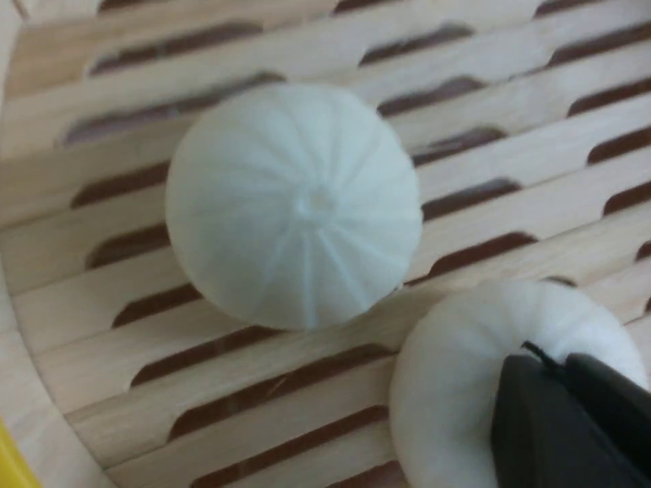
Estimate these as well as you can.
Would you say the point at (175, 105) or the point at (612, 375) is farther from the camera? Reply in plain English. Answer: Of the point at (175, 105) and the point at (612, 375), the camera is farther from the point at (175, 105).
Give me the range from the camera to the point at (527, 274). Use centimeters. Reply in plain English. Answer: The point at (527, 274) sits 15.4 cm from the camera.
What is the distance between the camera and the point at (68, 198)? Use centimeters. Reply in plain English. Answer: In this image, the depth of the point at (68, 198) is roughly 13.2 cm.
How much farther into the scene does the point at (515, 19) lie than the point at (542, 333)? Use centimeters. Reply in plain English. Answer: How much farther the point at (515, 19) is than the point at (542, 333) from the camera: 3.8 cm.
How far is the point at (611, 209) from me, looking through this camera? Use centimeters. Reply in plain English. Answer: The depth at the point at (611, 209) is 16.4 cm.
